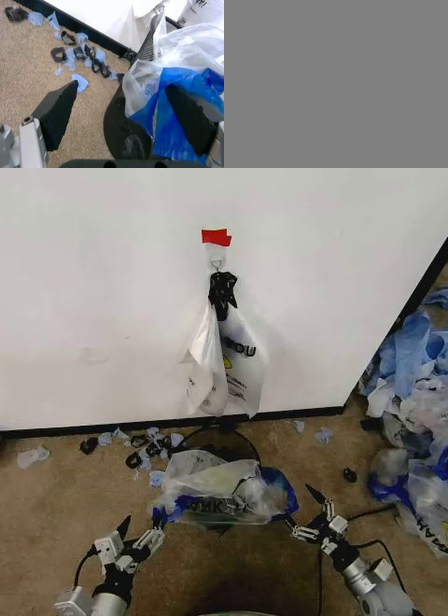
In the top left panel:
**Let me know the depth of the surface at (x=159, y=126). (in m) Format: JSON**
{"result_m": 0.127}

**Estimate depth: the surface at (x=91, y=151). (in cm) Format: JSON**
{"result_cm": 33.3}

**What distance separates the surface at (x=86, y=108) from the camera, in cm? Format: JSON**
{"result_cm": 38.5}

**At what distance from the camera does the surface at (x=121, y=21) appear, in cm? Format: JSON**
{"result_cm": 49.1}

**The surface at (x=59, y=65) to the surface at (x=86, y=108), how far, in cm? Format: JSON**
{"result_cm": 15.1}

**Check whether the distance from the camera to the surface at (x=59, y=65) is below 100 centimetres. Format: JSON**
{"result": true}

